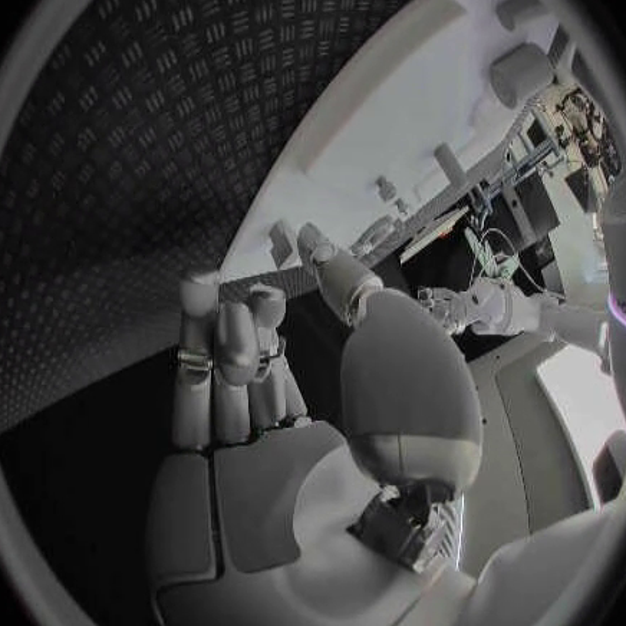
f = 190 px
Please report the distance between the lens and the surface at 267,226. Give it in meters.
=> Around 0.138 m
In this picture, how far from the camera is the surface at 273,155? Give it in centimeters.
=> Around 9.4 cm
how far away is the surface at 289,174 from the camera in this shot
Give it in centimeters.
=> Around 10.3 cm
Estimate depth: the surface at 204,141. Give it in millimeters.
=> Around 63 mm
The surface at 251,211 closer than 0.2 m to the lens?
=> Yes
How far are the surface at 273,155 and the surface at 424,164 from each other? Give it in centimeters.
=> Around 15.5 cm
